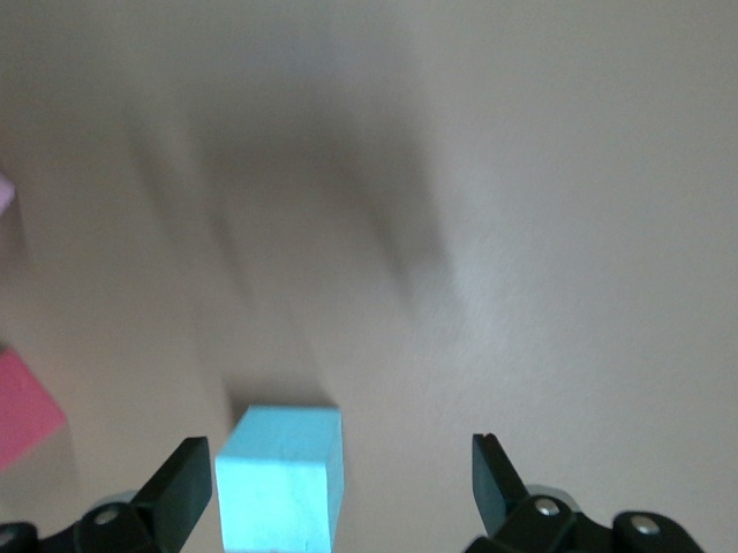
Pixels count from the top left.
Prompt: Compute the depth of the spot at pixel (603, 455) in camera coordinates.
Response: about 11.1 in

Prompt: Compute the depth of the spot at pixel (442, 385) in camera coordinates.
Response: about 11.0 in

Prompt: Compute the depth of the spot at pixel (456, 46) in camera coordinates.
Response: about 9.5 in

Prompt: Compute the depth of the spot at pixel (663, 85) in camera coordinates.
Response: about 9.4 in

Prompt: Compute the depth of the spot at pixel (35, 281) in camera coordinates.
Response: about 11.1 in

